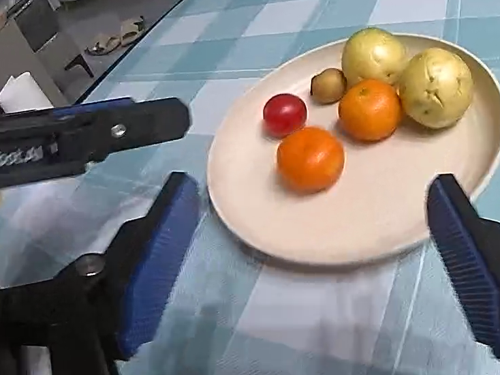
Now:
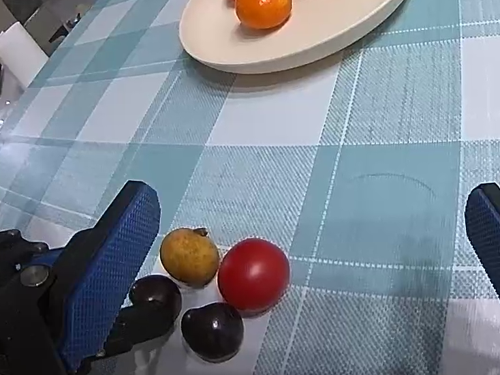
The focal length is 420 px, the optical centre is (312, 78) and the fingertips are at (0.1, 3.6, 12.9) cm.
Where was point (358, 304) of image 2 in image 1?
out of view
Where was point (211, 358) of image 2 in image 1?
out of view
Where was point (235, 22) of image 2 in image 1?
[273, 165]
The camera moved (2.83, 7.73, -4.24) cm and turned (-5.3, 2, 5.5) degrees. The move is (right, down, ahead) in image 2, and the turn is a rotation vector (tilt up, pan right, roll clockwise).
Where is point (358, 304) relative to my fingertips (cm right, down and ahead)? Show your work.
Match in image 1: out of view, so can't triangulate
Depth ≈ 14.5 cm
Right of the camera ≈ 1.8 cm
Down from the camera ≈ 8.7 cm
Offset = (right, down, depth) − fingertips = (1.8, 8.7, 14.5) − (0.1, 3.6, 12.9) = (1.7, 5.1, 1.6) cm
Between the fingers? no
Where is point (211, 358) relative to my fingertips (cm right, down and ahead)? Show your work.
Match in image 1: out of view, so can't triangulate
Depth ≈ 13.5 cm
Right of the camera ≈ -4.0 cm
Down from the camera ≈ 11.1 cm
Offset = (right, down, depth) − fingertips = (-4.0, 11.1, 13.5) − (0.1, 3.6, 12.9) = (-4.1, 7.5, 0.6) cm
Between the fingers? no
